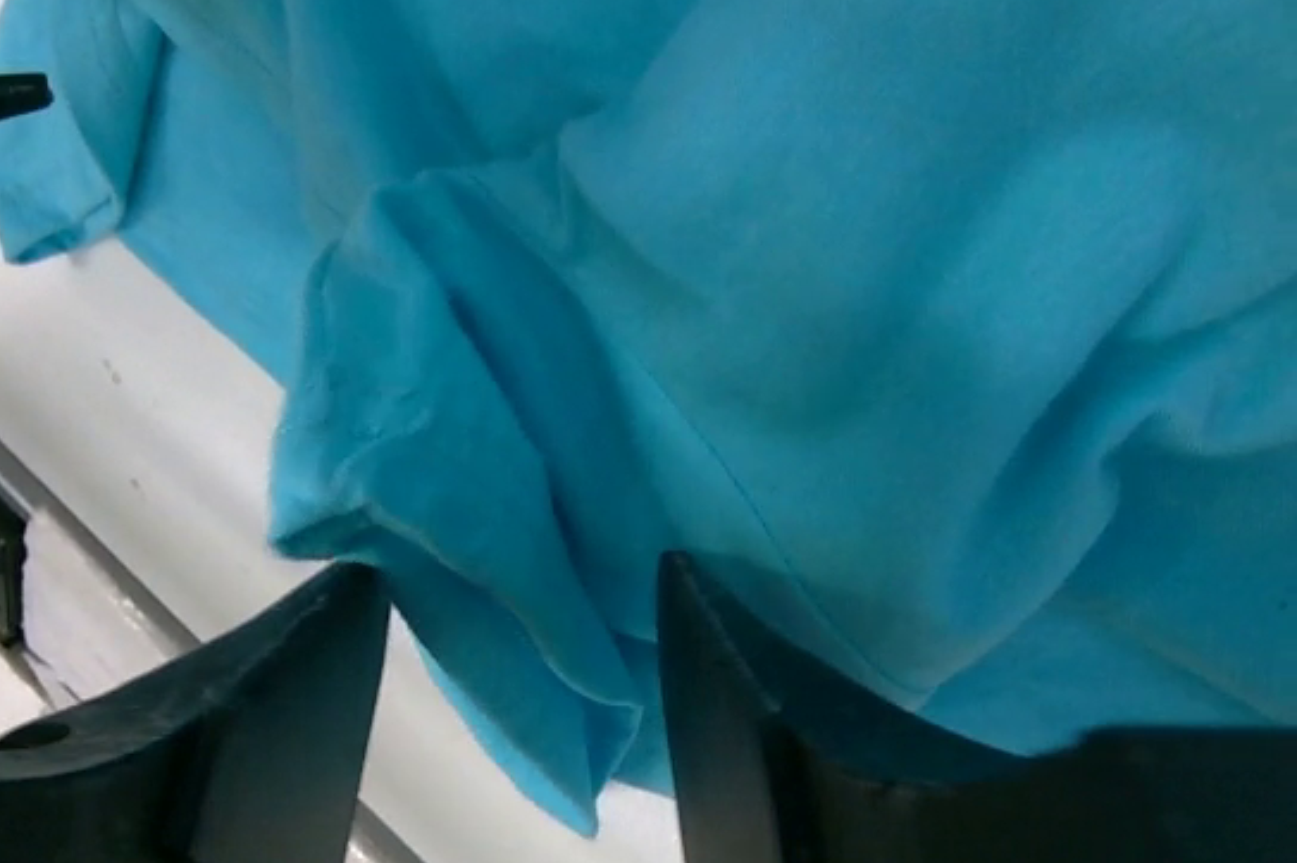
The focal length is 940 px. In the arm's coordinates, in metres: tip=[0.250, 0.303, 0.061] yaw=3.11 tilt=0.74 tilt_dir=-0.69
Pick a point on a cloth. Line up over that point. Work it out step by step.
Cloth: at (828, 241)
Going straight down, the gripper lands at: (518, 570)
Gap right in the image ≈ 0.038 m
Gap up in the image ≈ 0.055 m
Image right, in the arm's axes = (cos(yaw), sin(yaw)) = (cos(3.11), sin(3.11)) = (-1.000, 0.032)
Image up, in the arm's axes = (-sin(yaw), cos(yaw)) = (-0.032, -1.000)
Move = gap right * image right + gap up * image up = 0.038 * (-1.000, 0.032) + 0.055 * (-0.032, -1.000) = (-0.040, -0.054) m
Goal = tip + move = (0.250, 0.303) + (-0.040, -0.054) = (0.210, 0.249) m
Length of the move = sqrt((-0.040)^2 + (-0.054)^2) = 0.067 m
Lined up before the move (within 0.02 m)? 0.067 >= 0.02, so no
